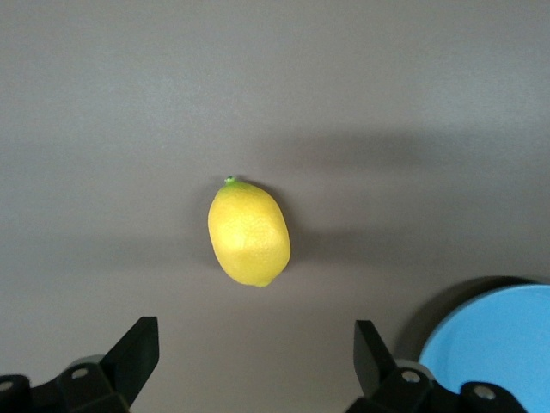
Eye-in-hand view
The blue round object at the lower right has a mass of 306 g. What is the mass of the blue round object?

306 g

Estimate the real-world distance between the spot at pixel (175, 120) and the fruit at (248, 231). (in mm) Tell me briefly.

About 118 millimetres.

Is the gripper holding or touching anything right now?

No, it looks empty.

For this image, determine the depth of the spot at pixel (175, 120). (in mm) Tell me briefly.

Roughly 283 millimetres from the viewpoint.

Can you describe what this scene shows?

A yellow lemon with a green tip lies on a plain grey surface. Part of a round blue object shows at the lower right. Two black gripper fingers reach in from the bottom edge.

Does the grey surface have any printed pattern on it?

No, it is plain, with only soft shadows and a slight sheen.

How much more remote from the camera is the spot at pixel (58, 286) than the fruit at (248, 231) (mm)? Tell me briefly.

70 millimetres.

